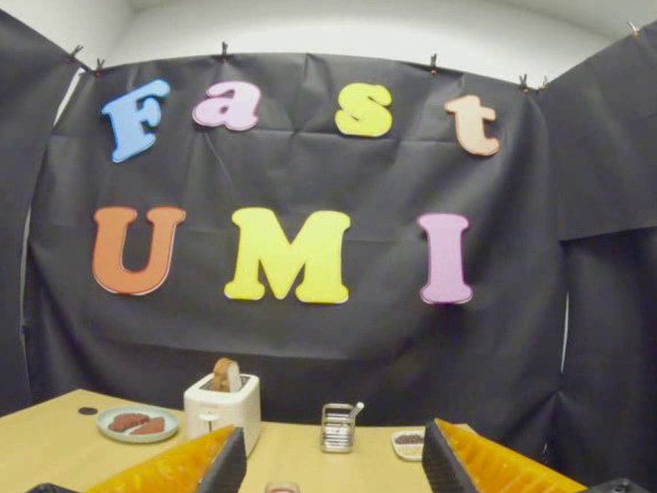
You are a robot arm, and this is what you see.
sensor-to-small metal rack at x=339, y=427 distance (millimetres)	705
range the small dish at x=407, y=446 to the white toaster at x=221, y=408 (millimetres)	400
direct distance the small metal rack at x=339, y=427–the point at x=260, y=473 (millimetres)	216
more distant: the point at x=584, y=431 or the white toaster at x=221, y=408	point at x=584, y=431
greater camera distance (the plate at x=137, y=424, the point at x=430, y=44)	point at x=430, y=44
